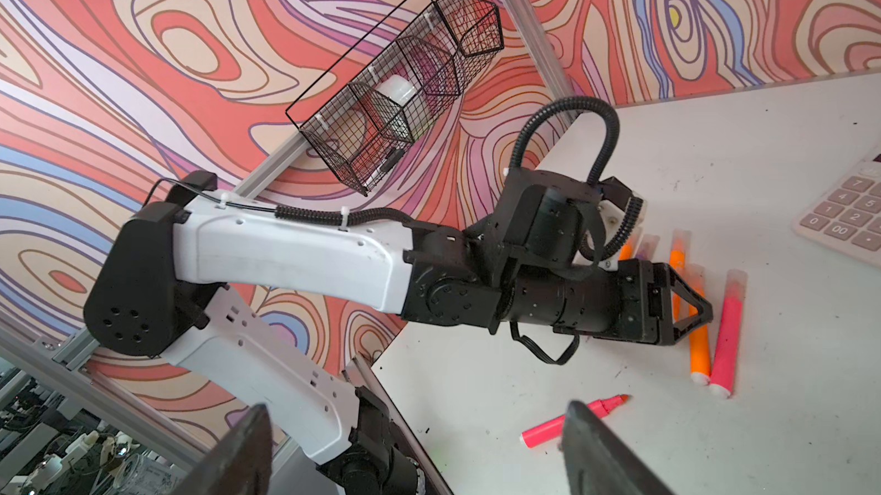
If this camera image were flipped horizontally once, which side of the orange pen at (700, 355) would the pink-red pen at (548, 431) be on: right or left?

right

To push the orange pen at (700, 355) closer to the pink-red pen at (548, 431), which way in the camera image should the gripper shove it, left or right?

left

